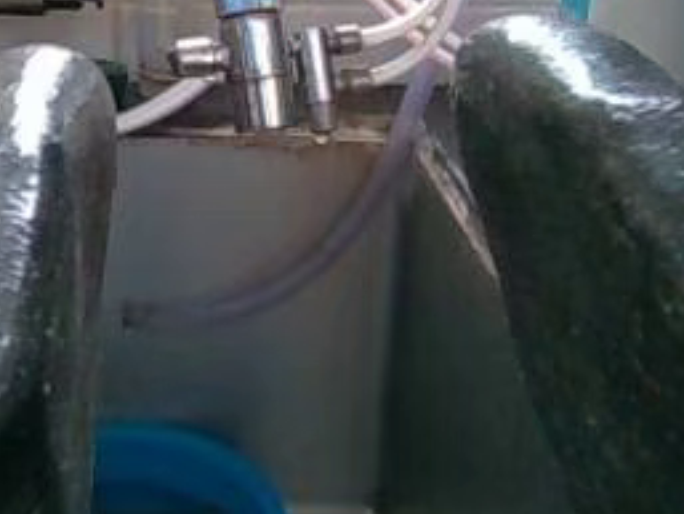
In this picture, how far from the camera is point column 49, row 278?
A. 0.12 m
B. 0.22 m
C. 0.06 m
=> C
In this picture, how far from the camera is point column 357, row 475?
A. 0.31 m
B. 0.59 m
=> B
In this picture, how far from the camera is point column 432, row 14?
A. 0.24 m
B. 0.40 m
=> B
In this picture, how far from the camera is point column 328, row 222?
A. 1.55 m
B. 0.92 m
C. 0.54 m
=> C
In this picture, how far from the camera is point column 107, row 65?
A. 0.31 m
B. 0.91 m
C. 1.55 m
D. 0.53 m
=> D
